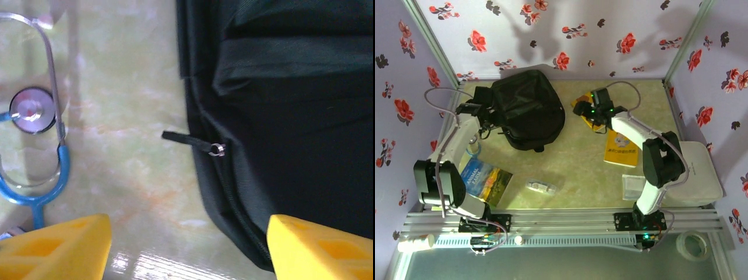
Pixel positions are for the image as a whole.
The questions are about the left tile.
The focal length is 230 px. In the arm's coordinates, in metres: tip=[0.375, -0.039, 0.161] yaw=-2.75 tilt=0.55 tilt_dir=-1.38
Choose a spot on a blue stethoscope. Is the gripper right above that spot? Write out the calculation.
Blue stethoscope: pixel (37, 202)
Where the gripper would land: (172, 172)
Error right in the picture ≈ -0.131 m
Error up in the picture ≈ -0.029 m
Picture right, in the arm's axes = (cos(yaw), sin(yaw)) = (cos(-2.75), sin(-2.75)) = (-0.924, -0.382)
Picture up, in the arm's axes = (-sin(yaw), cos(yaw)) = (0.382, -0.924)
Move = error right × picture right + error up × picture up = -0.131 × (-0.924, -0.382) + (-0.029) × (0.382, -0.924) = (0.110, 0.077) m
Goal = tip + move = (0.375, -0.039) + (0.110, 0.077) = (0.485, 0.038) m
Length of the move = √(0.110² + 0.077²) = 0.134 m
Lined up (within 0.02 m)? 0.134 ≥ 0.02, so no
